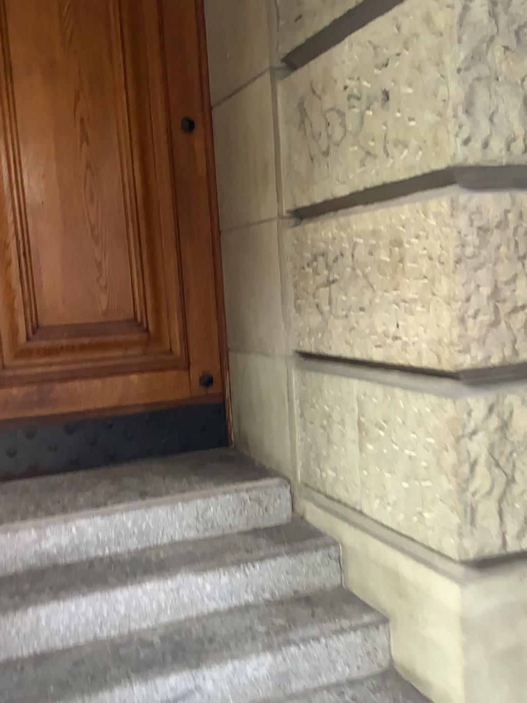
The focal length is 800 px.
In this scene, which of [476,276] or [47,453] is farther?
[47,453]

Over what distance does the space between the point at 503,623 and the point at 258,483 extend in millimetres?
1096

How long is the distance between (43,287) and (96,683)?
1.65 m

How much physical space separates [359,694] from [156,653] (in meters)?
0.61

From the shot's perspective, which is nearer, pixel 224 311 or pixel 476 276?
pixel 476 276

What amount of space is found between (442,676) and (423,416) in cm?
73

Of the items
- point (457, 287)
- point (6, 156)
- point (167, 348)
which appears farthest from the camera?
point (167, 348)

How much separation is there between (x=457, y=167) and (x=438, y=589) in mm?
1132

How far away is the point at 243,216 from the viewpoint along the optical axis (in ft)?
10.5

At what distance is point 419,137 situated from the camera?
2116 millimetres

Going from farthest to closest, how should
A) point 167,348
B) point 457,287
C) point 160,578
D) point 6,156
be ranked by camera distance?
point 167,348 > point 6,156 > point 160,578 > point 457,287

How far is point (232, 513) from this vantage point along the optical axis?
9.53 ft

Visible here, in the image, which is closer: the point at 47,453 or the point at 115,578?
the point at 115,578

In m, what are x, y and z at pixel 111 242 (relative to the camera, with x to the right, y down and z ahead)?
(-0.64, -0.45, 3.37)

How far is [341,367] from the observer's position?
2.60 metres

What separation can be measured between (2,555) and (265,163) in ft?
5.38

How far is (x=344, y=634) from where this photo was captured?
243 centimetres

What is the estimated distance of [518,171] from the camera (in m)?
2.11

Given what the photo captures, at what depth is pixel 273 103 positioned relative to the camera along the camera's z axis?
9.46ft

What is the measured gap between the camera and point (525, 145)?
2082mm

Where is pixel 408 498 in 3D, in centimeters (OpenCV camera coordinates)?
(43, 43, 233)

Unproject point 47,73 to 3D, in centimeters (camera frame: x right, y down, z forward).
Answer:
(-86, -110, 323)

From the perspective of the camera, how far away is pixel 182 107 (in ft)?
11.2
